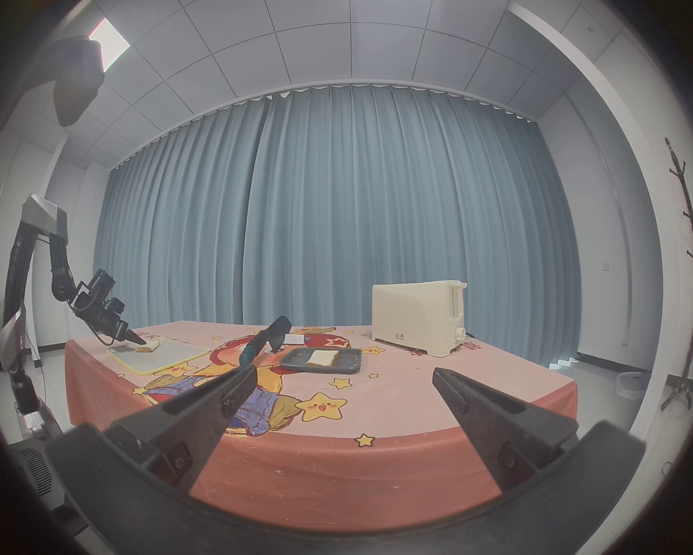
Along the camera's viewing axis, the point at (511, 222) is 121 centimeters out.
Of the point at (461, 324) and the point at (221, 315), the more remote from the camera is the point at (221, 315).
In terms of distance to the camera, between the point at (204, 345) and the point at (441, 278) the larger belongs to the point at (441, 278).
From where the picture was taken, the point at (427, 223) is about 124 centimeters away.
